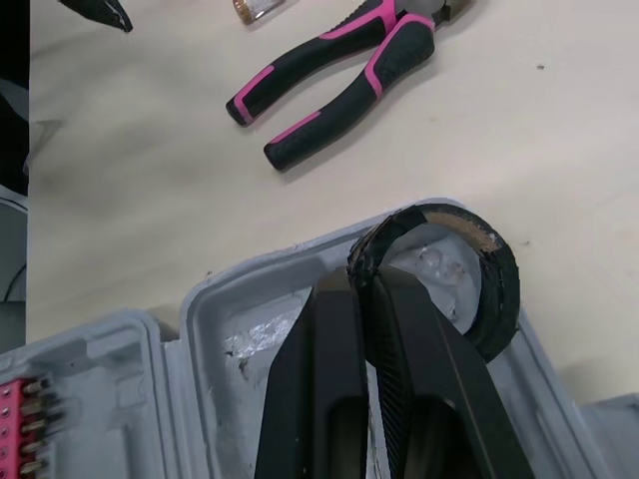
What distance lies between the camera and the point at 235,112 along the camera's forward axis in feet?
0.67

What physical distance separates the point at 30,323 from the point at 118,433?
0.09 m

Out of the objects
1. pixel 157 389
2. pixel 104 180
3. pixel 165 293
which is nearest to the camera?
pixel 157 389

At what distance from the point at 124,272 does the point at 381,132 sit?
0.493ft

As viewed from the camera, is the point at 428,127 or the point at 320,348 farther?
the point at 428,127

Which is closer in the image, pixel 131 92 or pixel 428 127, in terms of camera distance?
pixel 428 127

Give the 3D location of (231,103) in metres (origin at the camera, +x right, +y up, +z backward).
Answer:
(-0.046, 0.070, -0.201)

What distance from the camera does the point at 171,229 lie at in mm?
204

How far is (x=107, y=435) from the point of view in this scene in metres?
0.16

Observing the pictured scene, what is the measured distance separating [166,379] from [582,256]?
0.568 feet

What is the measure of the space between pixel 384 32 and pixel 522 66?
0.07 meters

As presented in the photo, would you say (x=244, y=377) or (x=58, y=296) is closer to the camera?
(x=244, y=377)

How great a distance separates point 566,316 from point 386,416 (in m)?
0.11

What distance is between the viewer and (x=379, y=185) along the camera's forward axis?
0.19 m

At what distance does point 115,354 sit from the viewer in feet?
0.54

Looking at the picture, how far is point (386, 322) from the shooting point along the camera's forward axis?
0.235 ft

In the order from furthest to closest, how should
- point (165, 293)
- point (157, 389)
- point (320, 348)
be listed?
point (165, 293), point (157, 389), point (320, 348)

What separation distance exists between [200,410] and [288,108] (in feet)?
0.52

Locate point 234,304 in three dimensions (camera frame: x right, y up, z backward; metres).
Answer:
(-0.038, -0.028, -0.169)

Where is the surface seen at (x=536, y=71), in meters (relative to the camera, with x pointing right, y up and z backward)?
(0.108, 0.084, -0.194)

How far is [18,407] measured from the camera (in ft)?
0.52

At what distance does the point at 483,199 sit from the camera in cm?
17.5

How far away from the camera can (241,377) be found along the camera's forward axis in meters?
0.16
